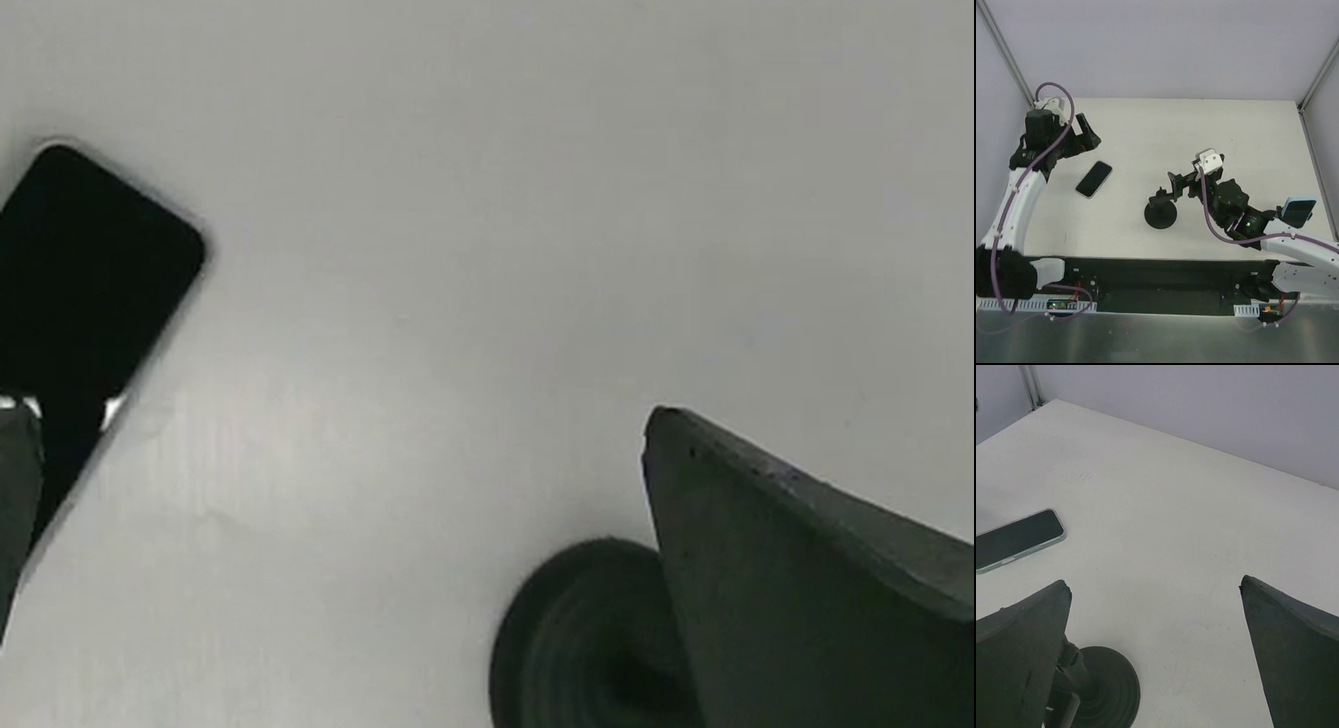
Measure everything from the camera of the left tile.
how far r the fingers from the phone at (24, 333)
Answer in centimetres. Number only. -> 22.1
